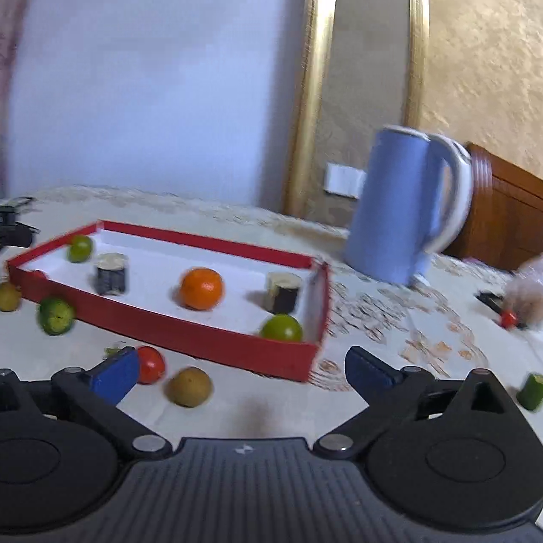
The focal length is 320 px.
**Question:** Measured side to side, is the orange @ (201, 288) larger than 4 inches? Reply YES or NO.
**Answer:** NO

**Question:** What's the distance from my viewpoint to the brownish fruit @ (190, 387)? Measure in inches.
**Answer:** 7.3 inches

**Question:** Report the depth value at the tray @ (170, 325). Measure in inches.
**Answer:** 8.9 inches

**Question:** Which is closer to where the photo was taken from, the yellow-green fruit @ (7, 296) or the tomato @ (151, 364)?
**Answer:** The tomato

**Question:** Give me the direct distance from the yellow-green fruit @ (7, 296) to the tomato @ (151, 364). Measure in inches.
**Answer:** 6.7 inches

